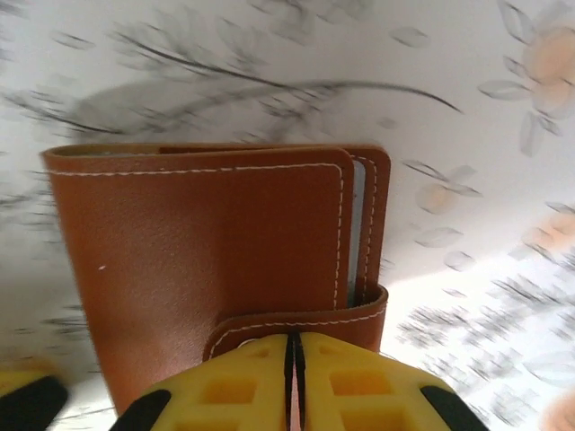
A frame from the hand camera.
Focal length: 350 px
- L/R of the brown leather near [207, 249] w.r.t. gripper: Left.
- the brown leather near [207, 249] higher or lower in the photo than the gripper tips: Higher.
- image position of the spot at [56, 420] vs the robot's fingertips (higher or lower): Lower.
